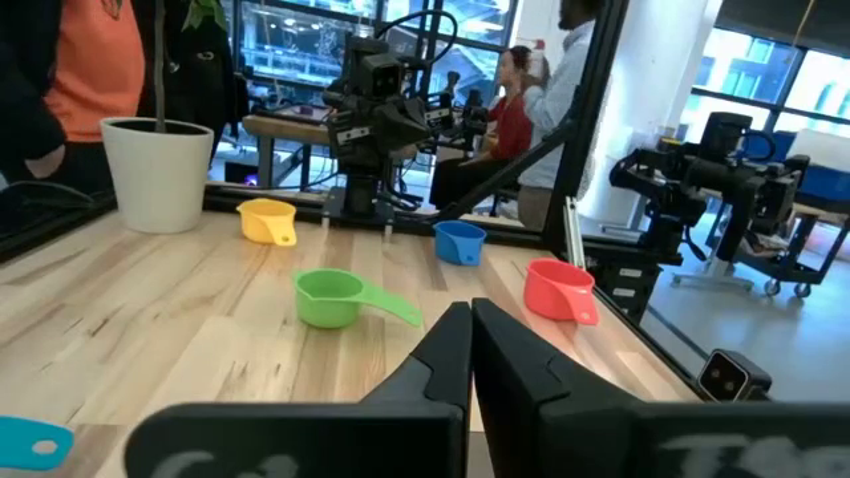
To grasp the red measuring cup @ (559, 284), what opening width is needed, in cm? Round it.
8 centimeters
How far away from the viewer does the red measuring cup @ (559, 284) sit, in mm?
527 millimeters
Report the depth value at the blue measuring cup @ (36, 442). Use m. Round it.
0.24 meters
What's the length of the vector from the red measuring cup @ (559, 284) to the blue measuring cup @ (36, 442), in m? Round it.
0.48 meters
